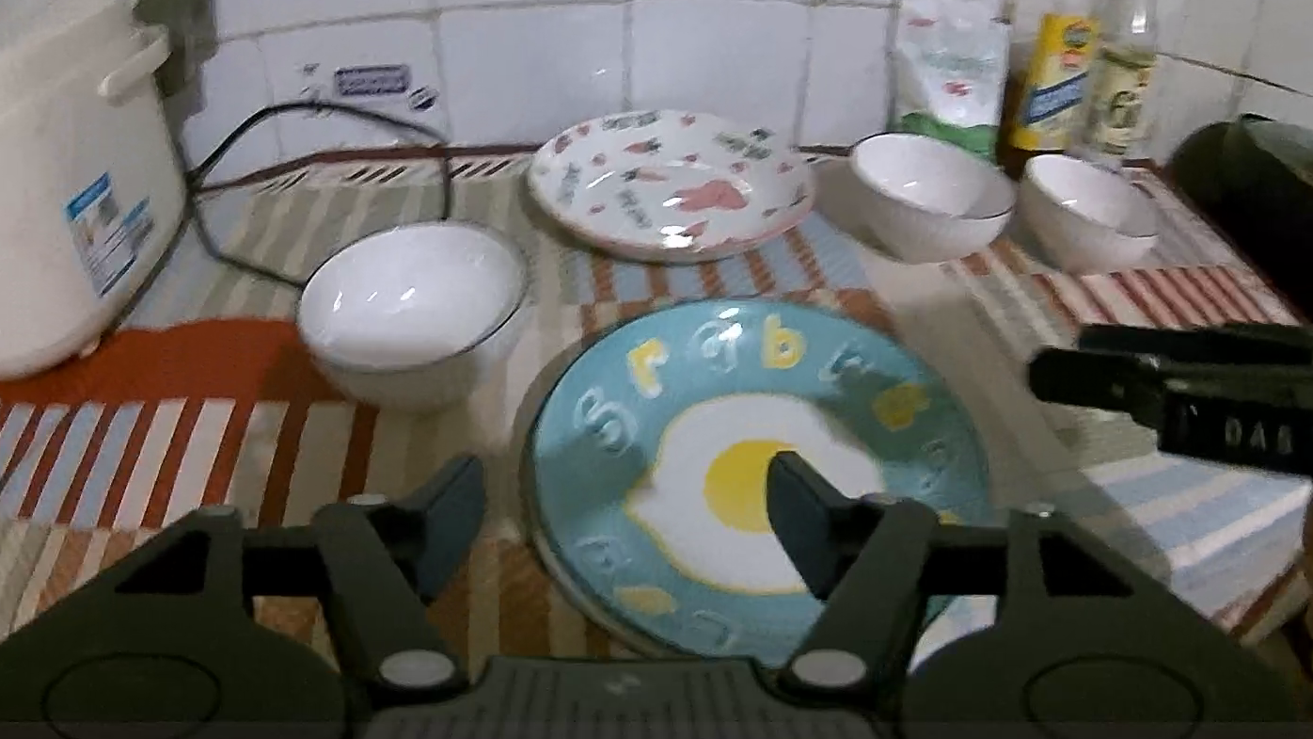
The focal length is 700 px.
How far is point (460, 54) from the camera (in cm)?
52.8
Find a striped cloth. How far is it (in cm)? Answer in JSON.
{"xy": [27, 457], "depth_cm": 30.6}
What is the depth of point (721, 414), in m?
0.34
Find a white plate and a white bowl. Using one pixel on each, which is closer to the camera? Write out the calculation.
White plate: pixel (644, 185), depth: about 52.4 cm
White bowl: pixel (409, 317), depth: about 37.9 cm
Compare the depths: 37.9 < 52.4
Closer: white bowl
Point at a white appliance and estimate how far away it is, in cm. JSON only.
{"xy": [85, 206], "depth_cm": 33.7}
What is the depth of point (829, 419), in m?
0.34
